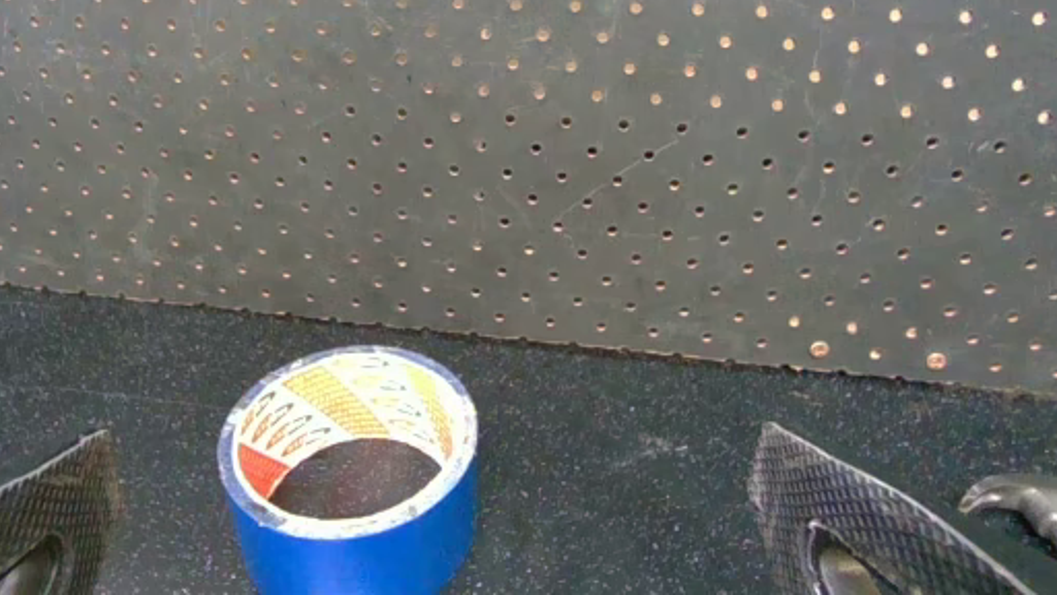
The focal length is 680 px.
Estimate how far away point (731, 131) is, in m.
0.294
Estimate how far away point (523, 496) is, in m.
0.272
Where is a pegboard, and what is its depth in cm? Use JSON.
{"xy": [661, 108], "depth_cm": 29.6}
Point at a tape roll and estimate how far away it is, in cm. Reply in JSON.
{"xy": [349, 430], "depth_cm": 29.6}
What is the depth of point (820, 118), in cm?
28.5
